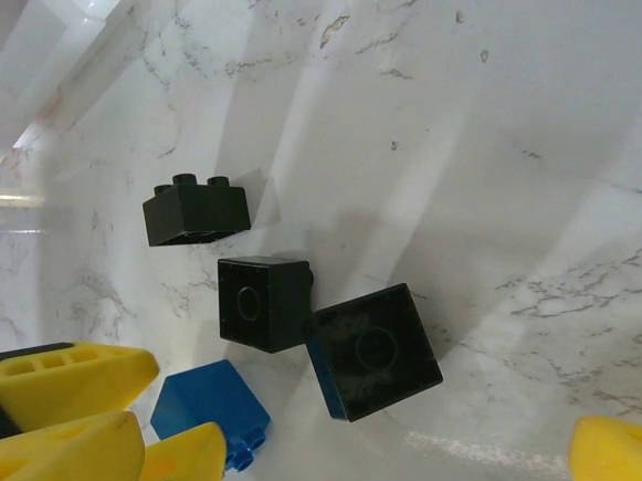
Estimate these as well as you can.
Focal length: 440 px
**If you stood opposite the camera facing the lens, which side is the blue lego @ column 210, row 393 on, right or left?**
right

**Tracing a straight line with your finger from the blue lego @ column 210, row 393 toward the square black brick @ column 369, row 348, do you move right or left?**
right

**If the blue lego @ column 210, row 393 were moved to exactly where the square black brick @ column 369, row 348 is, would it look smaller in the photo?**
no

